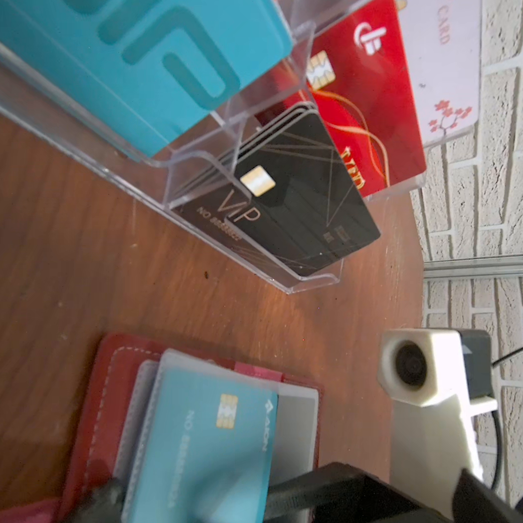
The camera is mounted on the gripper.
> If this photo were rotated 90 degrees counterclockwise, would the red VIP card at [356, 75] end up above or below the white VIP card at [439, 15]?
below
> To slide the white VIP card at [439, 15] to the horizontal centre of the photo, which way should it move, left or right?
left
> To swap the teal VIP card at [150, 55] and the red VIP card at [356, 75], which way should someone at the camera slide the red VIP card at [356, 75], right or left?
left
